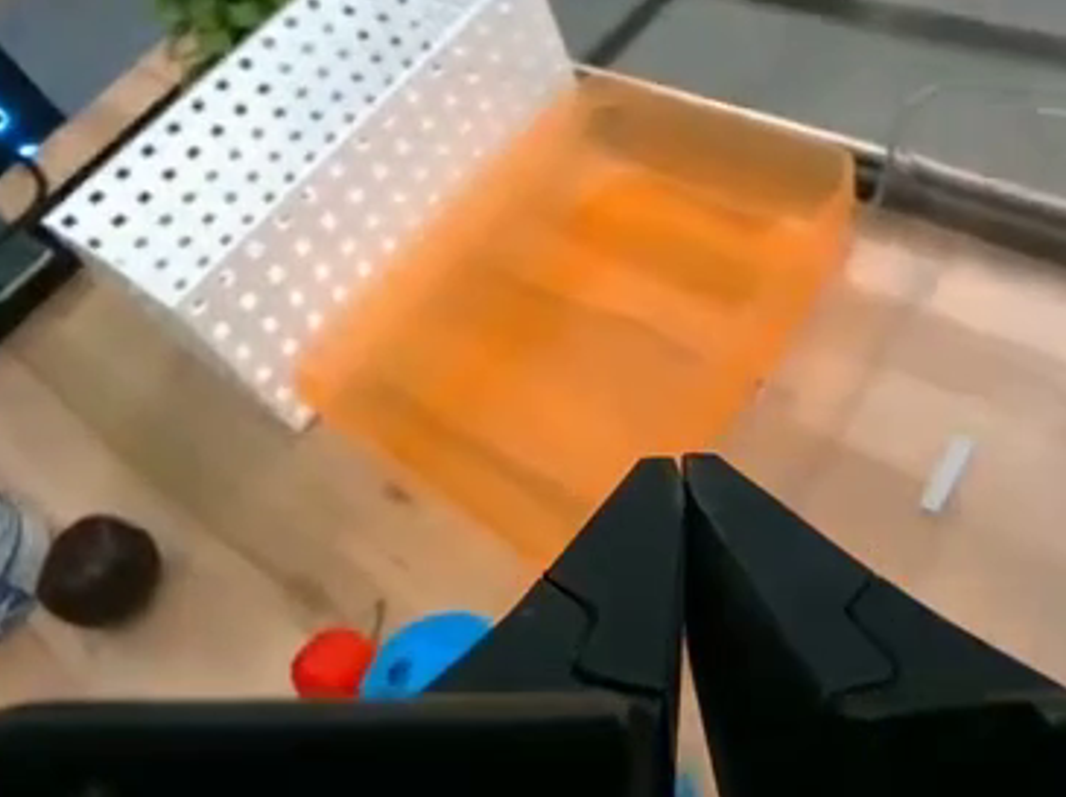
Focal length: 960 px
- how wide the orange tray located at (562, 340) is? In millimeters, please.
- I'd say 266 millimeters.
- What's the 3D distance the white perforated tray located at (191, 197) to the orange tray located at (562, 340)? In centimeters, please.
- My estimate is 25.5 centimeters.
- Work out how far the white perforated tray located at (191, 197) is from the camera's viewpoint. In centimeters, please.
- The depth is 58.7 centimeters.
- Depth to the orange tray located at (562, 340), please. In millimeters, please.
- About 534 millimeters from the camera.
